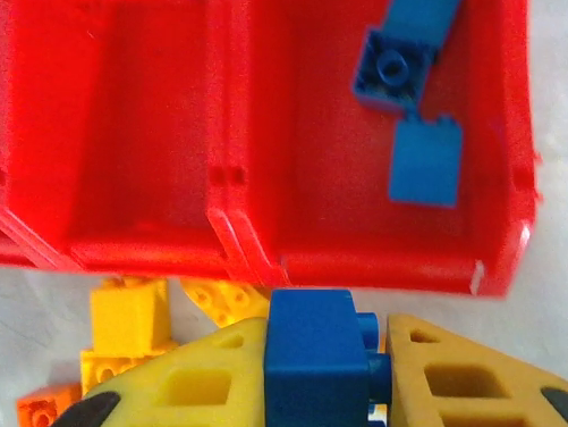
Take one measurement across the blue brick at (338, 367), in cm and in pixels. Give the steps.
True size ≈ 2.0 cm
Endpoints: (264, 367), (389, 367)
Size in the image = 389 - 264 = 125 px
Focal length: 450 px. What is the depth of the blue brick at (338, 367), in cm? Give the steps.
Depth = focal length * true size / size in the image = 450 * 2.0 / 125 = 7.2 cm
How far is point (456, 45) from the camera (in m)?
0.239
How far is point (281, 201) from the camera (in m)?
0.229
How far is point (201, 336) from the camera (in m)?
0.274
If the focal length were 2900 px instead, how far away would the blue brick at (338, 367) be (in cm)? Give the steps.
Depth = focal length * true size / size in the image = 2900 * 2.0 / 125 = 46.4 cm
